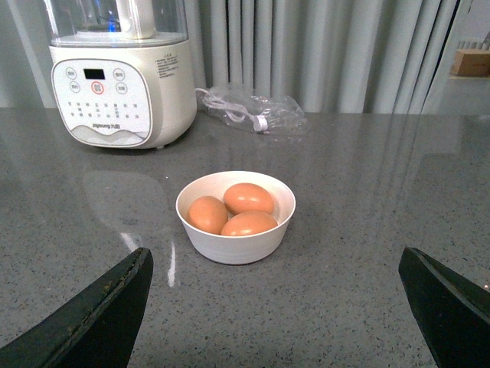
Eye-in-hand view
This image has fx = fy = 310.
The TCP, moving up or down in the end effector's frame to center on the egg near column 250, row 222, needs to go 0.10 m down.
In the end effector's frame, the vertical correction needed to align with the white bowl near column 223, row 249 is 0.11 m down.
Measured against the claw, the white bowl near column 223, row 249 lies left.
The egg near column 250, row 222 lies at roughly 0.28 m from the camera.
